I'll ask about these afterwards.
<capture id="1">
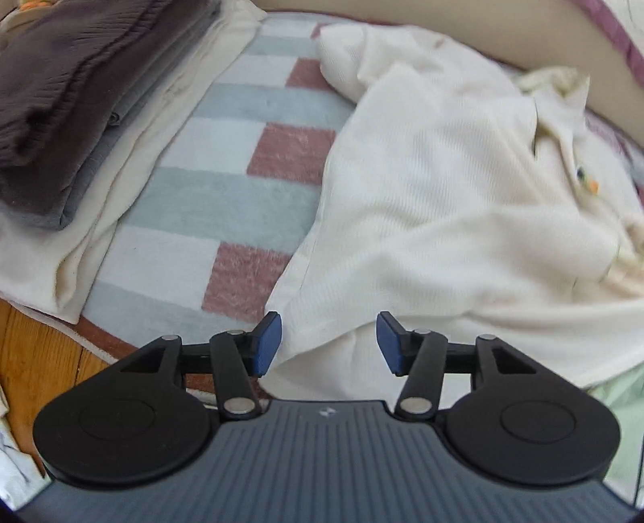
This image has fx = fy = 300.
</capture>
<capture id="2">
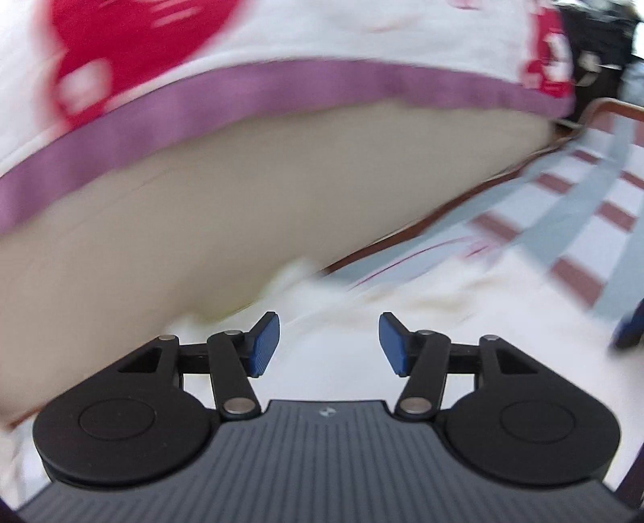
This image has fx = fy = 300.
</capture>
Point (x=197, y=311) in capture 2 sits 12 in from the camera.
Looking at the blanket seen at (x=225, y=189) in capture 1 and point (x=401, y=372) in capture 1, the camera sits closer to point (x=401, y=372) in capture 1.
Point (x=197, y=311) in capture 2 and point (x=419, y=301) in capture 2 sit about 9 in from each other.
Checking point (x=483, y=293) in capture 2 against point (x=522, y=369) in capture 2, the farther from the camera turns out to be point (x=483, y=293) in capture 2.
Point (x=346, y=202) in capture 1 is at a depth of 9 in.
